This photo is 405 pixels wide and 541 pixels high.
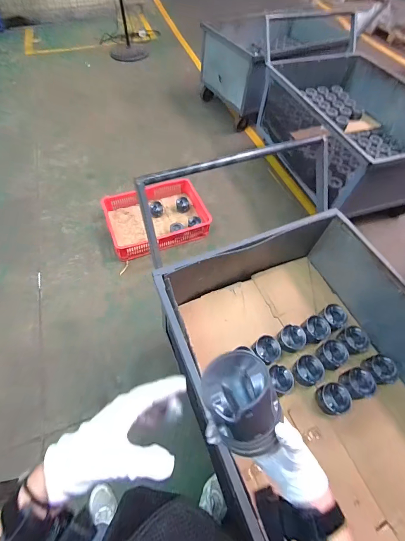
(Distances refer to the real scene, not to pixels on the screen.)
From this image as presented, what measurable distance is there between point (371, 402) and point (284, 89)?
1691mm

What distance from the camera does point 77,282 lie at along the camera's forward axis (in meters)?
1.57

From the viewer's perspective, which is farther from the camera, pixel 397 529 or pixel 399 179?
pixel 399 179

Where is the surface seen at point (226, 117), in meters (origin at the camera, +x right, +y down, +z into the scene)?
(0.213, -1.429, 2.366)

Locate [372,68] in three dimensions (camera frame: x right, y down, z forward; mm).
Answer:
(1184, -1422, 1787)

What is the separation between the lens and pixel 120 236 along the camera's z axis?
1622mm

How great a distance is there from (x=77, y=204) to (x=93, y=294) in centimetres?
72.6

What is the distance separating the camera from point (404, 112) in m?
1.70

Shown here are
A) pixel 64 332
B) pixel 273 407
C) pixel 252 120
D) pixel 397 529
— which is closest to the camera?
pixel 273 407

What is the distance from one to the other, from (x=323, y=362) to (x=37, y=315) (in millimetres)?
1359

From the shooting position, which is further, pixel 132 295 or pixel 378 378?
pixel 132 295

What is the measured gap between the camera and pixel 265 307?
1.19 meters

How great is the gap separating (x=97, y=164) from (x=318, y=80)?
1.80 meters

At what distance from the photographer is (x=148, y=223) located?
856 mm

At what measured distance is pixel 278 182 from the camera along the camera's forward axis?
187.1 centimetres

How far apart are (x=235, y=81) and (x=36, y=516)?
8.148ft

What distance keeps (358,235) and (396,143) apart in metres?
1.19

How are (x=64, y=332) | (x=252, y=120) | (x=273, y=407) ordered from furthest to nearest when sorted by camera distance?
(x=252, y=120) > (x=64, y=332) > (x=273, y=407)

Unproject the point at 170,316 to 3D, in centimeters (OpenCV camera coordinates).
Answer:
(-9.6, 12.0, 83.5)

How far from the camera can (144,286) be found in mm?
1538

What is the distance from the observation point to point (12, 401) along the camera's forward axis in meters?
1.23

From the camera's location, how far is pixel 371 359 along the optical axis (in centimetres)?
108.3

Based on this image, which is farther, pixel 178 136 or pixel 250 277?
pixel 178 136
